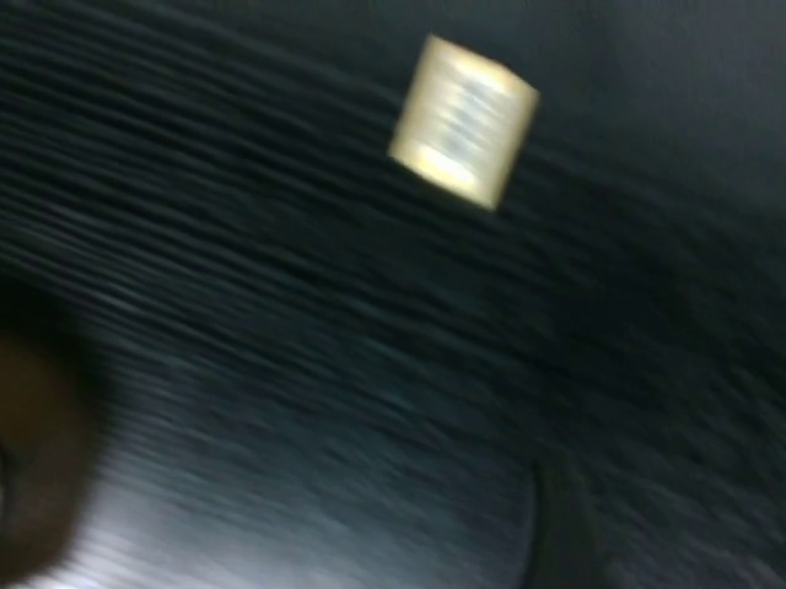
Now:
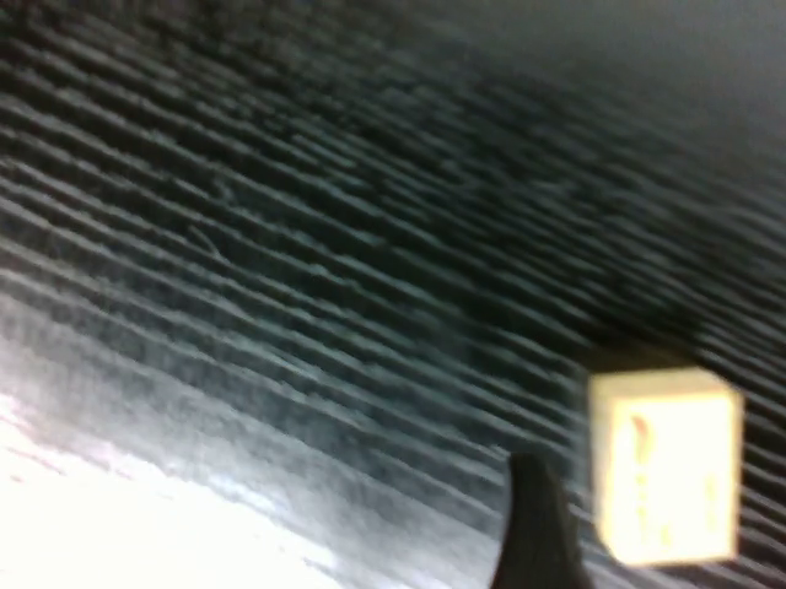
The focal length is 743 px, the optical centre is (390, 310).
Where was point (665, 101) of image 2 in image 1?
out of view
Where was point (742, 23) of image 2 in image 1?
out of view
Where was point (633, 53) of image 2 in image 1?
out of view
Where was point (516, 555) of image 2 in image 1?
on the gripper
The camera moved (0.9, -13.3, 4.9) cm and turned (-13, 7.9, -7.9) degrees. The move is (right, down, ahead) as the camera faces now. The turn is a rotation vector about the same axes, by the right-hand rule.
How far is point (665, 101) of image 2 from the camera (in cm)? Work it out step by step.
In image 1: out of view, so can't triangulate
Depth ~ 13.7 cm
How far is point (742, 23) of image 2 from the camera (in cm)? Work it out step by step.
In image 1: out of view, so can't triangulate
Depth ~ 13.3 cm
